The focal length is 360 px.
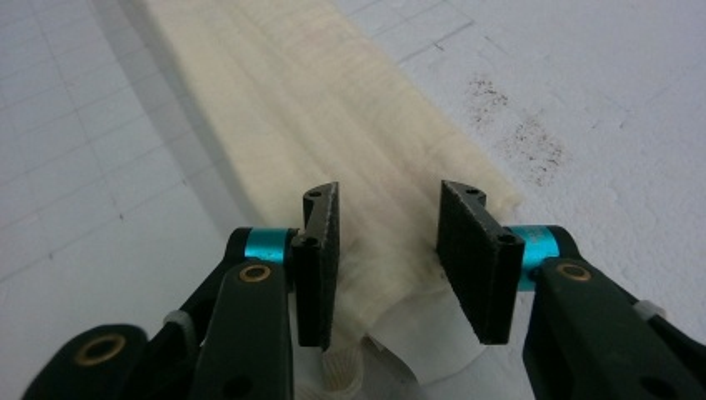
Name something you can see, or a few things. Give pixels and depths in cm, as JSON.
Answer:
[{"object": "cloth", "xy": [333, 107], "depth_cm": 13.7}]

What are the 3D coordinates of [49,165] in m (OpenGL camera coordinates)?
(-0.116, 0.014, -0.138)

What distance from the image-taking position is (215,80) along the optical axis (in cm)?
15.2

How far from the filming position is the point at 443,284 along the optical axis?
0.310 feet

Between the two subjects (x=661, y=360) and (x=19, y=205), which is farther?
(x=19, y=205)

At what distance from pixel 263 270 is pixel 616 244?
111 mm

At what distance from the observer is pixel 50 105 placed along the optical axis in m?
0.15

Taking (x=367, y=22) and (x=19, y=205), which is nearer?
(x=19, y=205)

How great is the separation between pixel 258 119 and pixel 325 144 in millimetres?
35

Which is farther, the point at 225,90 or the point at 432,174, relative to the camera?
the point at 225,90

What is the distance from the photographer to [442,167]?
0.366 ft

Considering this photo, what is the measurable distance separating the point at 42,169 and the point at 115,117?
1.28 inches

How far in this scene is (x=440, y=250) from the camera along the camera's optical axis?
9.4 cm

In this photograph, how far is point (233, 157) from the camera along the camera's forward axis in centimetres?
13.4

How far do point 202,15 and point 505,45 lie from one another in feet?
0.47

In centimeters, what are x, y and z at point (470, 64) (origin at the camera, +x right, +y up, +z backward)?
(5.1, 5.9, -15.4)

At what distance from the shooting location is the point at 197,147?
14.0 cm

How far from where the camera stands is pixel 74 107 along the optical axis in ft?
0.50
